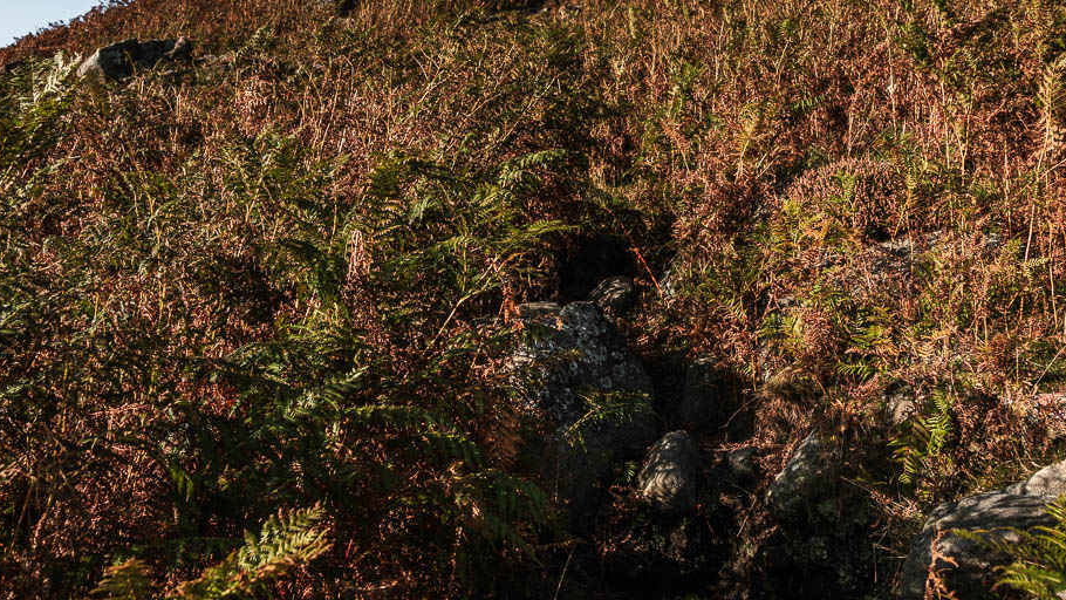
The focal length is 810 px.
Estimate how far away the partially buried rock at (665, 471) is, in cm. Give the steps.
Endpoints: (673, 431), (673, 512)
True span ≈ 34.5 cm
Span in pixels = 512 − 431 = 81 px
Depth = focal length × true span / span in pixels = 810 × 34.5 / 81 = 345.0 cm
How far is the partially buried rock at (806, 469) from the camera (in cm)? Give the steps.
Endpoints: (832, 443), (775, 514)
True span ≈ 36.4 cm
Span in pixels = √((832 − 775)² + (514 − 443)²) = 91 px
Depth = focal length × true span / span in pixels = 810 × 36.4 / 91 = 324.0 cm
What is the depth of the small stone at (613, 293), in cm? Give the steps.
Endpoints: (589, 296), (636, 296)
True span ≈ 27.0 cm
Span in pixels = 636 − 589 = 47 px
Depth = focal length × true span / span in pixels = 810 × 27.0 / 47 = 465.3 cm
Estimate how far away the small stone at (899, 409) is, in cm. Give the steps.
Endpoints: (899, 391), (899, 425)
True span ≈ 13.7 cm
Span in pixels = 425 − 391 = 34 px
Depth = focal length × true span / span in pixels = 810 × 13.7 / 34 = 326.4 cm
